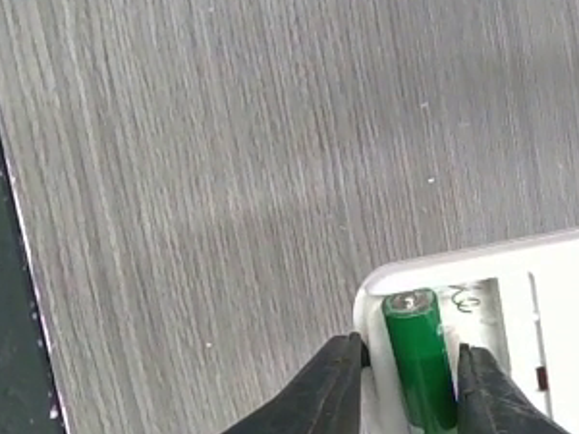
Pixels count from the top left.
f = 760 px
Q1. Range to pixel (344, 402)?
A) 171 mm
B) 253 mm
C) 115 mm
D) 78 mm
A1. C)

Q2. How far back from the lens is pixel (72, 390)?
A) 295 mm
B) 70 mm
C) 144 mm
A2. A)

Q3. Is distance camera to pixel (126, 348) smaller than 500 mm?
A) No
B) Yes
A3. B)

Q4. Report the depth value at pixel (570, 396).
A) 195 mm
B) 136 mm
A4. B)

Q5. Could you figure out which of pixel (556, 338) and pixel (354, 232) is farther away?
A) pixel (354, 232)
B) pixel (556, 338)
A5. A)

Q6. Give an estimate of the distance between pixel (273, 294) and pixel (72, 390).
A) 130 mm
B) 85 mm
C) 55 mm
A6. B)

